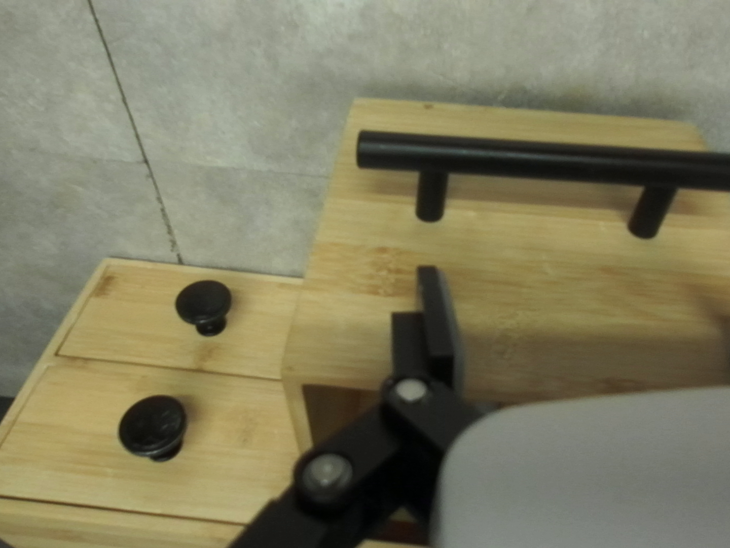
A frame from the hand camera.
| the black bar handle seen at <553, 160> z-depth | 17.1 centimeters |
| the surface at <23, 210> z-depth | 36.0 centimeters |
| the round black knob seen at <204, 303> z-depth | 31.3 centimeters |
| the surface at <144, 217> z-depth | 34.9 centimeters |
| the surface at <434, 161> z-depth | 17.3 centimeters |
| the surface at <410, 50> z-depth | 24.1 centimeters |
